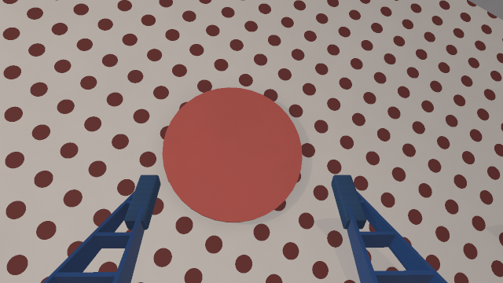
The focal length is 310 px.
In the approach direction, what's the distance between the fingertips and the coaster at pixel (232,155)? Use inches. In the gripper's forward direction, the gap from the tips to the coaster at pixel (232,155) measures 1.9 in.
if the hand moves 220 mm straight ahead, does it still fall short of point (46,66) No.
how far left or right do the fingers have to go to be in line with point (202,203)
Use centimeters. The arm's lateral step to align the jaws with point (202,203) is 2.8 cm left.
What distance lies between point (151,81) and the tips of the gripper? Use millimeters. Measured at the fingertips, my distance to point (151,81) is 114 mm.
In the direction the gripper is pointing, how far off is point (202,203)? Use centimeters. The forward distance from the fingertips along the gripper's pointing direction to point (202,203) is 2.1 cm.
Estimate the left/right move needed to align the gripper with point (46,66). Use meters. In the left-right direction, point (46,66) is displaced from the claw by 0.134 m left.
